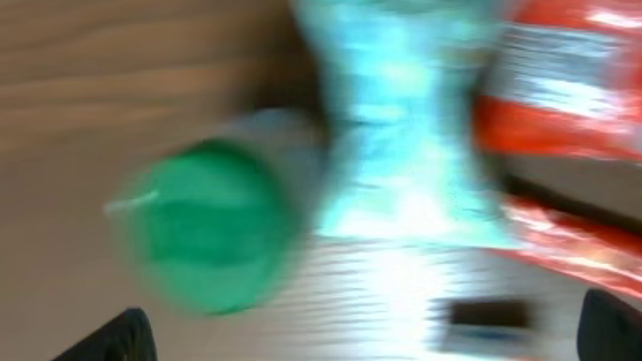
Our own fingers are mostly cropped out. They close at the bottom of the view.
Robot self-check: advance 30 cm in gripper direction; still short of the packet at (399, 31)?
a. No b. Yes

a

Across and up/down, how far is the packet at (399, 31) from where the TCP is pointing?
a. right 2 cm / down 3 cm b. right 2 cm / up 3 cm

b

